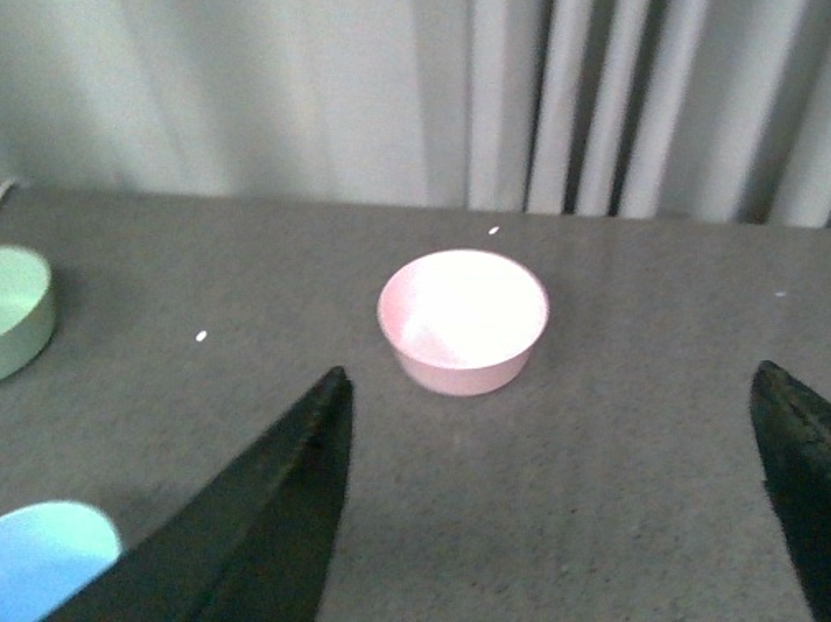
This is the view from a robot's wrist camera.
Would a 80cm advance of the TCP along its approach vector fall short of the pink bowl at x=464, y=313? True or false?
false
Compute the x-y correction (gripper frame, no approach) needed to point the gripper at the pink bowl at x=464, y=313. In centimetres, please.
3.4cm to the left, 24.7cm down
